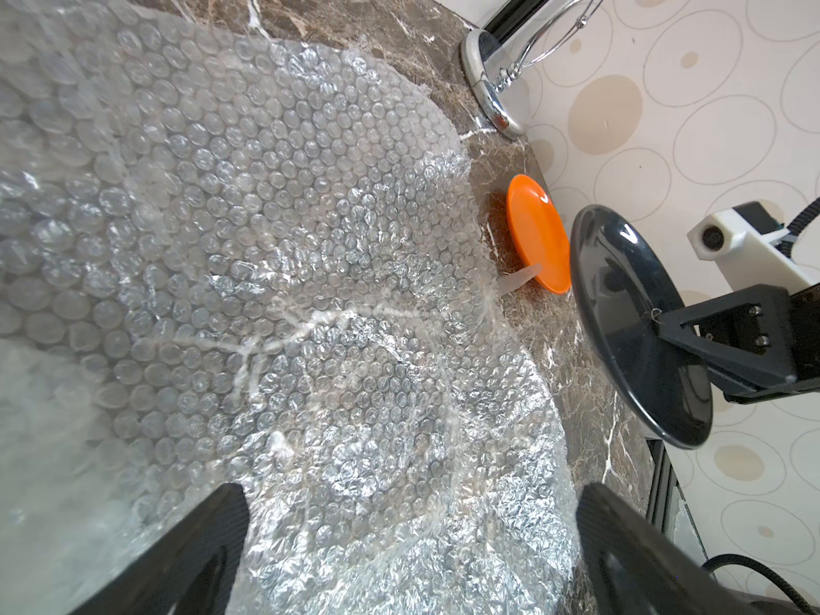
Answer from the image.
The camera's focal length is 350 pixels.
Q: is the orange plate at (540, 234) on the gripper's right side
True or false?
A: True.
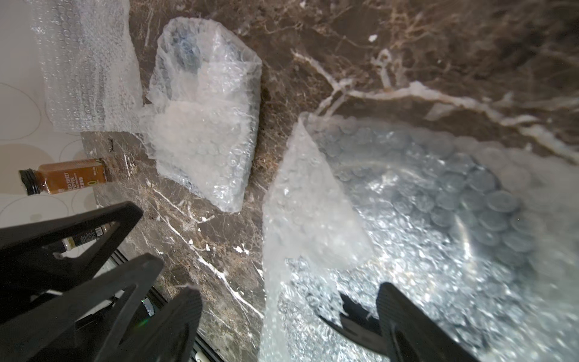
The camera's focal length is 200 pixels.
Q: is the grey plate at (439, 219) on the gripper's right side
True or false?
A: True.
